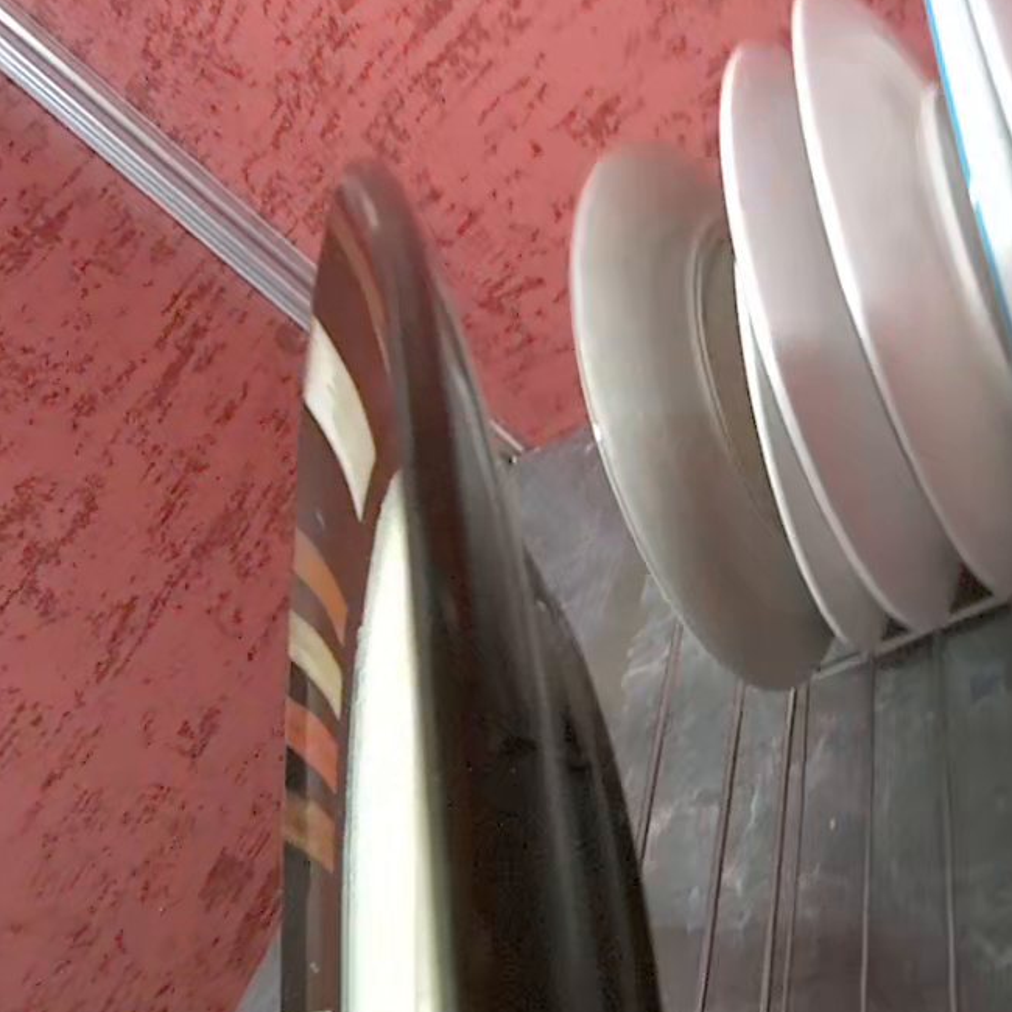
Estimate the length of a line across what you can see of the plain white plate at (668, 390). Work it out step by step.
True size ≈ 17.9 cm
Edges: (616, 150), (747, 681)
Apparent size = √((747 − 616)² + (681 − 150)²) = 547 px
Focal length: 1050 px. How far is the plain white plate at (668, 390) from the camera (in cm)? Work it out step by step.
Depth = focal length × true size / apparent size = 1050 × 17.9 / 547 = 34.4 cm
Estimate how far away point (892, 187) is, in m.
0.289
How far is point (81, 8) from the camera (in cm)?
78.3
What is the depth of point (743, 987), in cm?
39.3
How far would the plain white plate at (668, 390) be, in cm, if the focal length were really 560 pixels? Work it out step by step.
Depth = focal length × true size / apparent size = 560 × 17.9 / 547 = 18.3 cm
